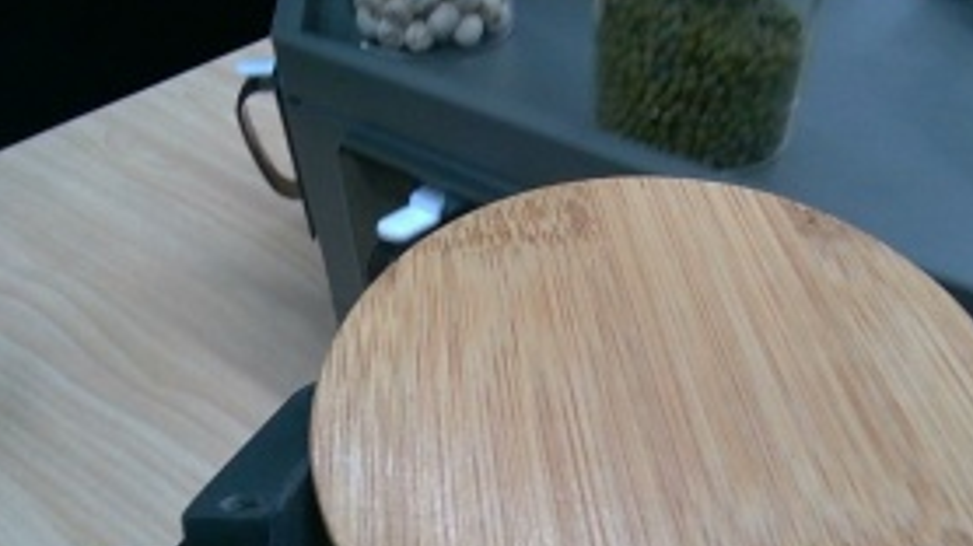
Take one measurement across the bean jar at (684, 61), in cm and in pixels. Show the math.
Physical span ~ 5.7 cm
Edges: (596, 61), (799, 61)
Span in pixels = 799 - 596 = 203 px
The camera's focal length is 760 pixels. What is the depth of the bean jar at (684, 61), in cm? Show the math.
Depth = focal length * physical span / span in pixels = 760 * 5.7 / 203 = 21.3 cm
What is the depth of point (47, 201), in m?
0.439
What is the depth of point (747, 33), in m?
0.198
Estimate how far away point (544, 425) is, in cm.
6.0
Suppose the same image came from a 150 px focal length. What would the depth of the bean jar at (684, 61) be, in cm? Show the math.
Depth = focal length * physical span / span in pixels = 150 * 5.7 / 203 = 4.2 cm
